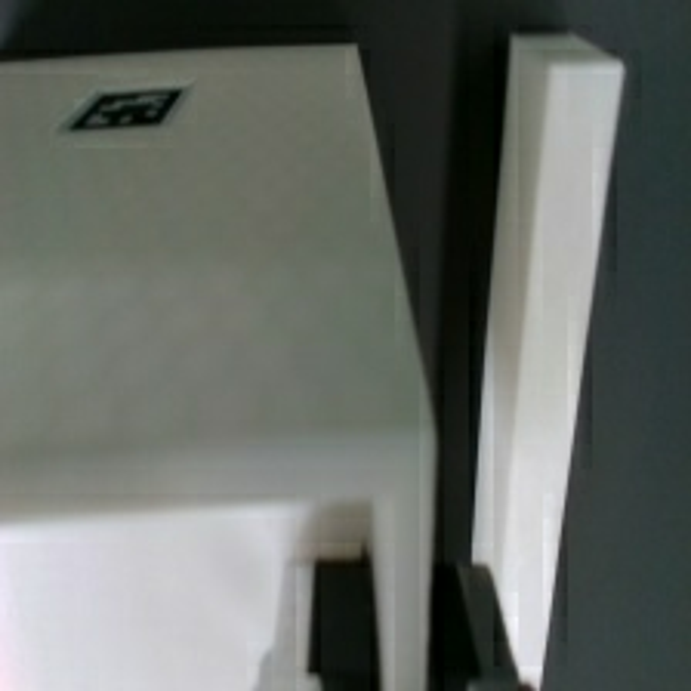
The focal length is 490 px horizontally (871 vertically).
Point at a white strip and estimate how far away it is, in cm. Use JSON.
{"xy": [562, 103], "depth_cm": 13.2}
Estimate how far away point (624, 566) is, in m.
0.217
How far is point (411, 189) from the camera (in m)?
0.168
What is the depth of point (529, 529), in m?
0.173
